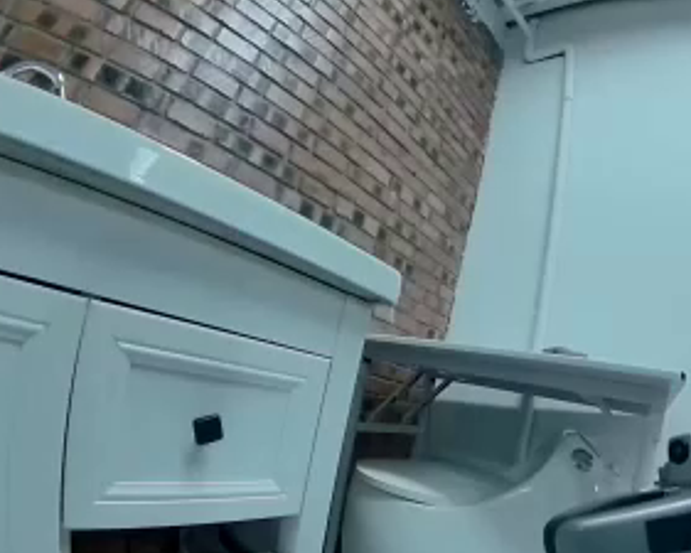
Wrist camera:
Q: What's the camera's distance to the surface at <286, 485>, in mm?
A: 441 mm
Q: What's the camera depth reading for the surface at <254, 79>, in mm?
A: 984 mm
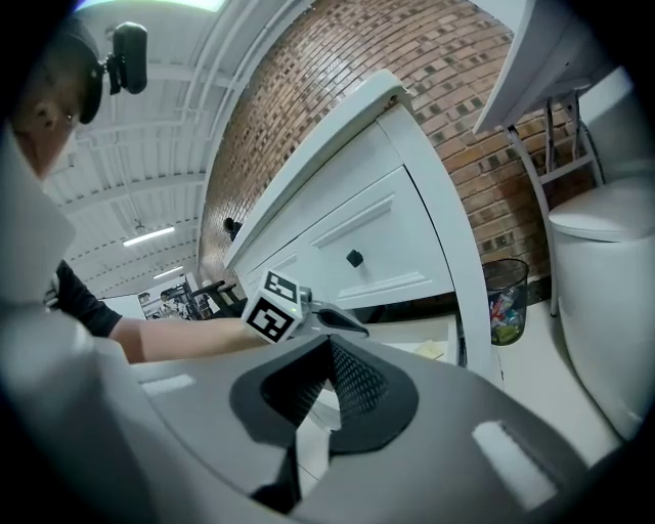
Q: What's the camera's distance to the drawer at pixel <435, 331>, in mm?
A: 275 mm
Q: What's the camera depth reading for the surface at <296, 136>, in mm?
A: 837 mm
